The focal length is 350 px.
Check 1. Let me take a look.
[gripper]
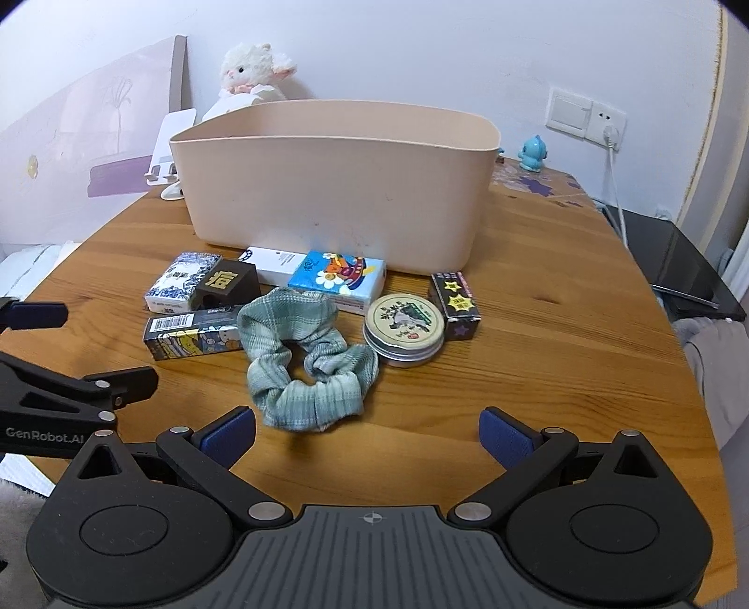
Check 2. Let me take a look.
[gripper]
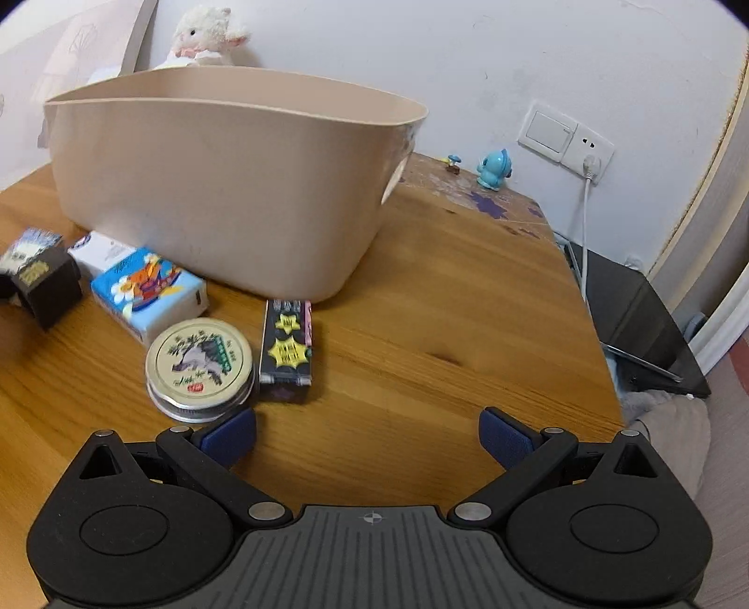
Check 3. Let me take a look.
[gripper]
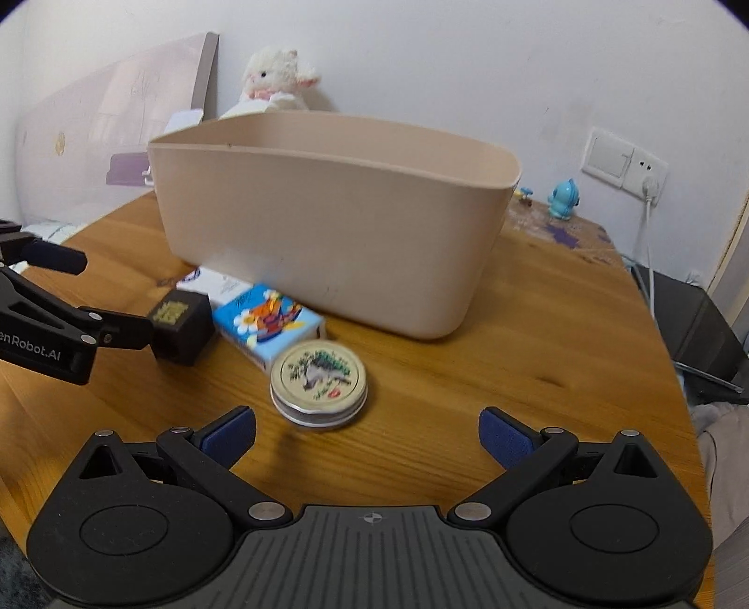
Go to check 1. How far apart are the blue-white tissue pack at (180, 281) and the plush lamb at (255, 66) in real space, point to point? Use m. around 0.503 m
